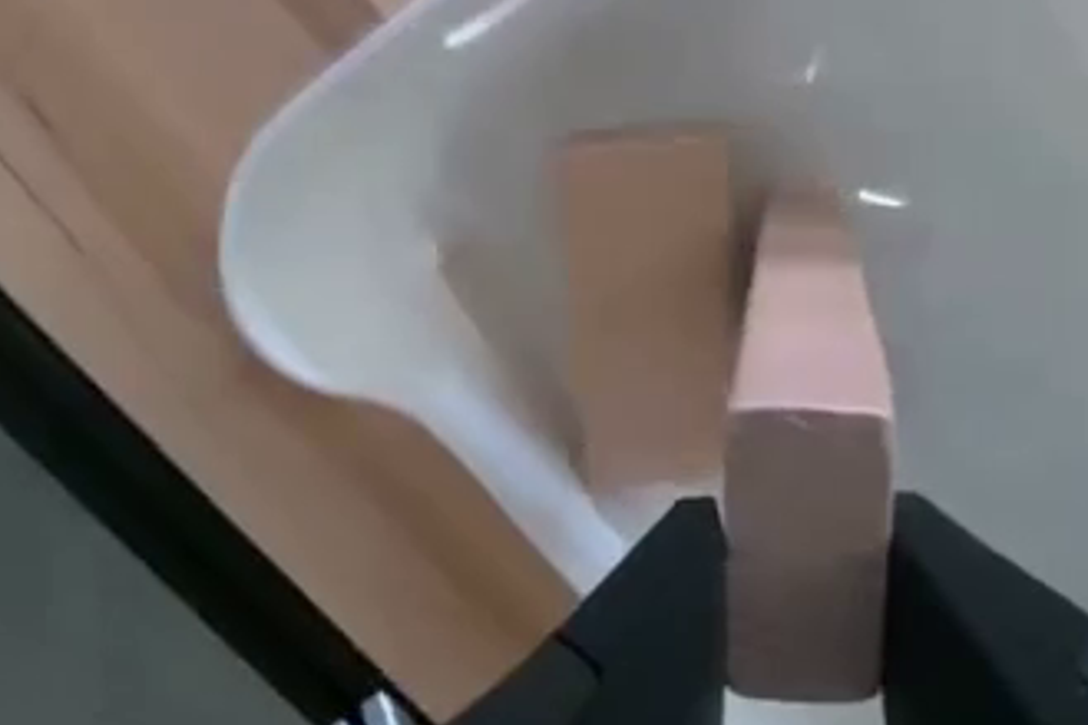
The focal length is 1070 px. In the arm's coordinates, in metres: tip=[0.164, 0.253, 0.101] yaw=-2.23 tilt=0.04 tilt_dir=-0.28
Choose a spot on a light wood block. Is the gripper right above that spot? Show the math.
Light wood block: at (811, 504)
Spot straight below the gripper: (797, 538)
Gap right in the picture ≈ -0.001 m
Gap up in the picture ≈ 0.012 m
Picture right, in the arm's axes = (cos(yaw), sin(yaw)) = (cos(-2.23), sin(-2.23)) = (-0.612, -0.790)
Picture up, in the arm's axes = (-sin(yaw), cos(yaw)) = (0.790, -0.612)
Move = gap right · picture right + gap up · picture up = -0.001 · (-0.612, -0.790) + 0.012 · (0.790, -0.612) = (0.010, -0.007) m
Goal = tip + move = (0.164, 0.253) + (0.010, -0.007) = (0.174, 0.246) m
Length of the move = √(0.010² + (-0.007)²) = 0.012 m
Lined up (within 0.02 m)? 0.012 < 0.02, so yes
